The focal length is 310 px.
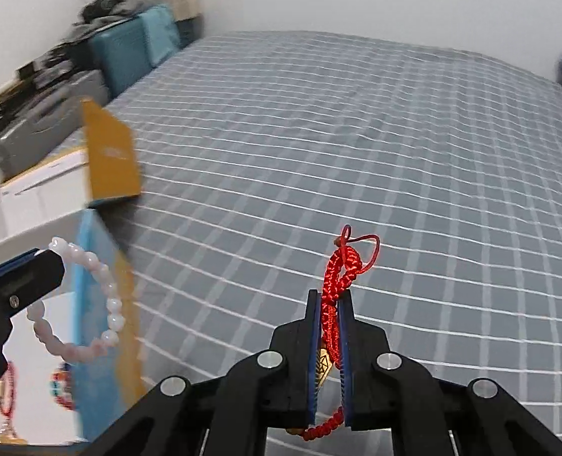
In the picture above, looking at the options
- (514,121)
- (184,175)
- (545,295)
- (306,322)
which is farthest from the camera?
(514,121)

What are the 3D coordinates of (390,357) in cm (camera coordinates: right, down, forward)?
(2.9, 3.6, 7.6)

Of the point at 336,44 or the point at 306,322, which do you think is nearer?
the point at 306,322

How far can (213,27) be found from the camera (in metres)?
1.109

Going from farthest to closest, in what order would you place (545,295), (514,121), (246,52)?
(246,52) → (514,121) → (545,295)

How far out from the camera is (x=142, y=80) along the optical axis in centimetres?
92.1

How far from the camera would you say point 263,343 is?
0.293 meters

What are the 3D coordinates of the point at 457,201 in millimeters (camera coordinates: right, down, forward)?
(268, -41, 417)

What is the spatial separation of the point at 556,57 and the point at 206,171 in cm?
114.2

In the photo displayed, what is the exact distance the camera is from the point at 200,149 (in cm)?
58.1

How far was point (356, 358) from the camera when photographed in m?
0.080

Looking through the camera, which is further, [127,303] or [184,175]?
[184,175]

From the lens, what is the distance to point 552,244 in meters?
0.326

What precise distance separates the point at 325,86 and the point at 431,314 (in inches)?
25.53

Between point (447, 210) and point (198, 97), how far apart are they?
682 millimetres

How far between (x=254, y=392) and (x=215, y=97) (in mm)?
805

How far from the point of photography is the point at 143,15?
2.892ft

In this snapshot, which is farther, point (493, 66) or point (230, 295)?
point (493, 66)

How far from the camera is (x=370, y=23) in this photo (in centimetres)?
86.4

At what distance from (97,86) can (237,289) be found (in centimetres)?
94.4

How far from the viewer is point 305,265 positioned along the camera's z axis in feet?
1.181

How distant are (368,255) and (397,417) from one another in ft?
1.027

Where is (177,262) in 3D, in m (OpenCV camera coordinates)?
(-0.133, 0.044, 0.377)
